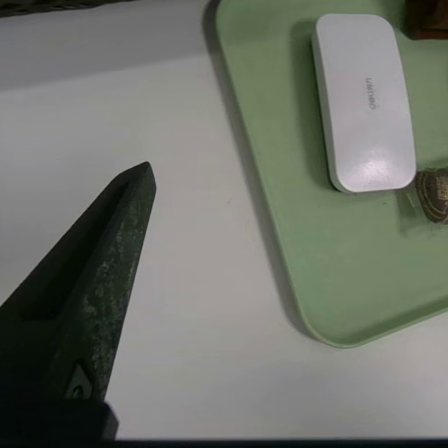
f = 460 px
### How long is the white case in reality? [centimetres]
13.0

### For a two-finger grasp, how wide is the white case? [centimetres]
6.4

